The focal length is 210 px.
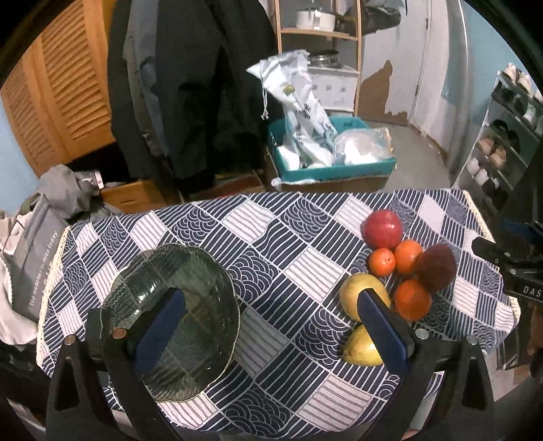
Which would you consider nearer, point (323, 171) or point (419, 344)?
point (419, 344)

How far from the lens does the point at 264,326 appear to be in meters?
0.252

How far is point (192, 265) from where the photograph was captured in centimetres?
31.0

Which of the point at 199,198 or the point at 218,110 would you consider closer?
the point at 218,110

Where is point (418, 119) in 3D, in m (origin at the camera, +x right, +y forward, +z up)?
(1.304, 1.294, 0.965)

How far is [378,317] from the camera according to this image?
0.082 metres

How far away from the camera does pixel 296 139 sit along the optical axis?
20.70 inches

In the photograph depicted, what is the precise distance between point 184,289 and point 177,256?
0.056 meters

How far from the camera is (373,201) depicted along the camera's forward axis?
37.7cm

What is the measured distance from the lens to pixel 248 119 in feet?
1.715

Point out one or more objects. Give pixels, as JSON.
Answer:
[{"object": "scalloped ribbed-glass plate", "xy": [190, 271]}]

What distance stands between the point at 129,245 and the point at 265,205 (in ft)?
0.965

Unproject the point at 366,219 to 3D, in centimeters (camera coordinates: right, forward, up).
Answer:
(16.9, 33.8, 1.7)

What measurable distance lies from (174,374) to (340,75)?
2.901 feet

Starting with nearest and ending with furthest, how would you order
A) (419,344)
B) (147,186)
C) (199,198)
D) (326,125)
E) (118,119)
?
(419,344)
(118,119)
(326,125)
(147,186)
(199,198)

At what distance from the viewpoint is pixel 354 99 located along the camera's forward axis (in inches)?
24.40

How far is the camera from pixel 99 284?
12.37 inches

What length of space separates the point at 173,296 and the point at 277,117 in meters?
0.652
